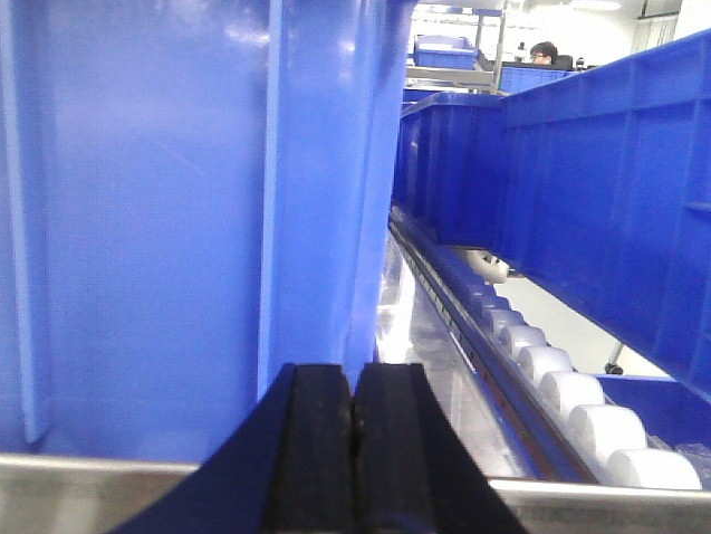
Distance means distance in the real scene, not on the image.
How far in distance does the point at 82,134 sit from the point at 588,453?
0.856 ft

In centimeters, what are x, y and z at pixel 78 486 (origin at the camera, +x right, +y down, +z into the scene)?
(-9.8, 7.7, 19.7)

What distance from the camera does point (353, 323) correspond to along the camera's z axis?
208 millimetres

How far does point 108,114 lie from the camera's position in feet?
0.476

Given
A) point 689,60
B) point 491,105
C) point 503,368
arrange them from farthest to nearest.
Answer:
1. point 491,105
2. point 503,368
3. point 689,60

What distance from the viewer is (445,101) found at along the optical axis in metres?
0.561

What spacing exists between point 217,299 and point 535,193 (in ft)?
1.131

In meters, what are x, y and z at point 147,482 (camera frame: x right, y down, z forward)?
(-0.072, 0.075, 0.194)

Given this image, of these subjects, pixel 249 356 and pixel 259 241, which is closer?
pixel 259 241

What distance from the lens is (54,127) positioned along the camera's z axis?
0.484 feet

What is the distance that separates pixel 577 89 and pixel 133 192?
324 mm

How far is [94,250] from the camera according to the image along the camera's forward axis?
0.164 metres

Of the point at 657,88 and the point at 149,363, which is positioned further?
the point at 657,88

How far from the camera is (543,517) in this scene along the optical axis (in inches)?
8.03

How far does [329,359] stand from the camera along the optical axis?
20.2 cm

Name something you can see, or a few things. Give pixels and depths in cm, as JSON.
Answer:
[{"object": "blue box", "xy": [166, 221], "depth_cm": 15.7}]

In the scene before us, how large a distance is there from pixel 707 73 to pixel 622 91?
0.073 meters

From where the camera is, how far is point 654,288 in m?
0.284
